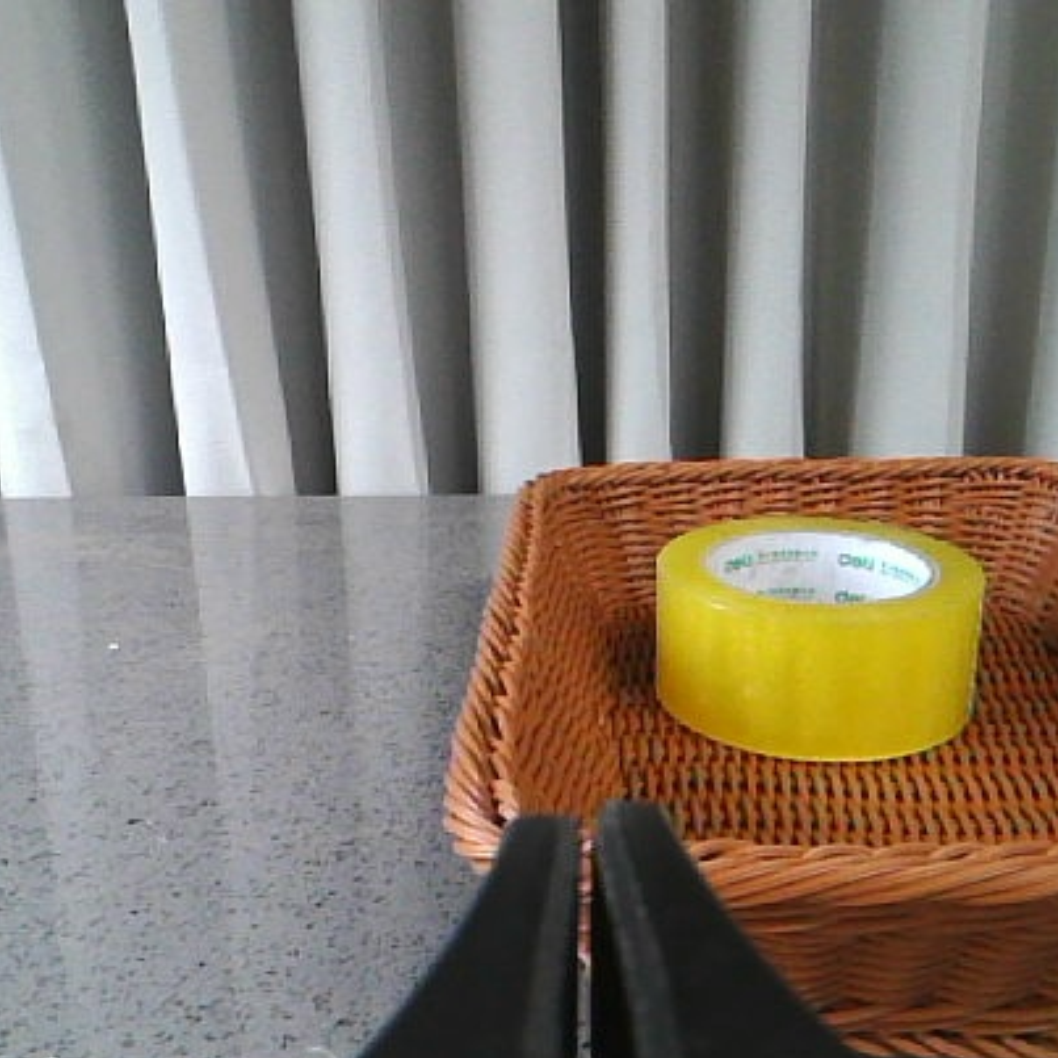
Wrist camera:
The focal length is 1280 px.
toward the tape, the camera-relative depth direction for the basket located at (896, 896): farther
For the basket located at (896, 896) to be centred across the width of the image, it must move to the left.
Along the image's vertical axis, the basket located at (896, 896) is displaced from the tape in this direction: down.
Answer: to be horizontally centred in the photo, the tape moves left.
